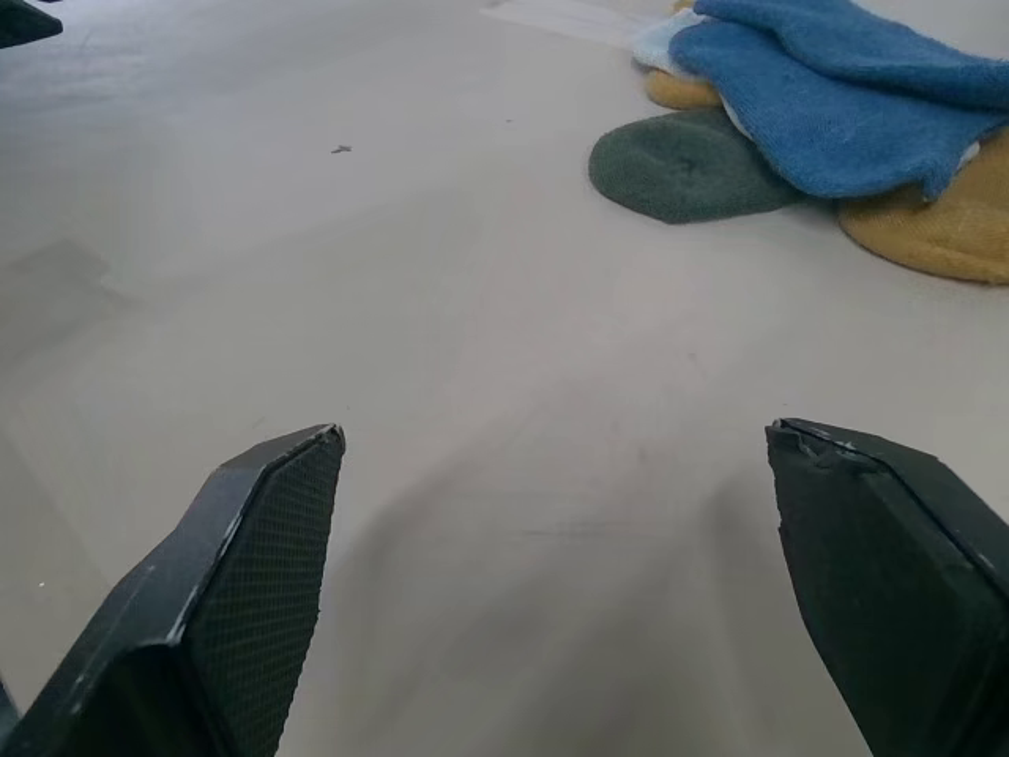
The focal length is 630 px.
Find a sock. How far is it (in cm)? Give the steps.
Position in the image: (678, 166)
Edges: (591, 181), (760, 156)
Size in pixels = sqrt((760 - 591)^2 + (181 - 156)^2) = 171 px
Physical size ≈ 6.3 cm
Distance = focal length * physical size / size in pixels = 630 * 6.3 / 171 = 23.2 cm
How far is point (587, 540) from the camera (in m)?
0.131
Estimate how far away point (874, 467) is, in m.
0.074
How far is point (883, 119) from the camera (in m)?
0.216
